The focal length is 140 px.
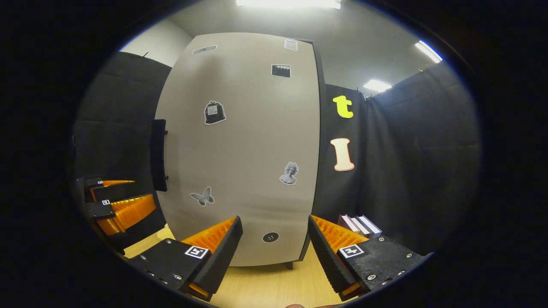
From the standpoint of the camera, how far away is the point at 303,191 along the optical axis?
0.954ft

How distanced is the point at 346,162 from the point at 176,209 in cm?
104.1

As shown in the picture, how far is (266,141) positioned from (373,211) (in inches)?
38.06

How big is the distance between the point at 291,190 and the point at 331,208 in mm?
745

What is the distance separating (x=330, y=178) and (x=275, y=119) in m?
0.781

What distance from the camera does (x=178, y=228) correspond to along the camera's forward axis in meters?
0.255

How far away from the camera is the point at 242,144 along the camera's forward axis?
0.888ft

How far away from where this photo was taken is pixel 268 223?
290 millimetres

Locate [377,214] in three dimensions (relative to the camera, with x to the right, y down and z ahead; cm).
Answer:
(72.6, 46.0, 66.2)

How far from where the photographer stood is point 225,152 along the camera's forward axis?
0.268m

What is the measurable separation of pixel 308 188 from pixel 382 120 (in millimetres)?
1072

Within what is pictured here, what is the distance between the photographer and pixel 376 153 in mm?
837

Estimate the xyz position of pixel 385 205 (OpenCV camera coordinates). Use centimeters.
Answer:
(76.1, 37.2, 63.8)

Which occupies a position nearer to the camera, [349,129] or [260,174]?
[260,174]

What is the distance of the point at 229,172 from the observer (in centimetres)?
27.2

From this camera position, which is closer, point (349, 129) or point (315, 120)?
point (315, 120)

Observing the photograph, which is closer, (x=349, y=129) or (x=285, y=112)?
(x=285, y=112)

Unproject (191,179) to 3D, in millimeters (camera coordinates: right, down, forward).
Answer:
(-187, 58, 263)

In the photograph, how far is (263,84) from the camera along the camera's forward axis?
262mm

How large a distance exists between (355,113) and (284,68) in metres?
1.114

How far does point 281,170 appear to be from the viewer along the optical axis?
11.16 inches
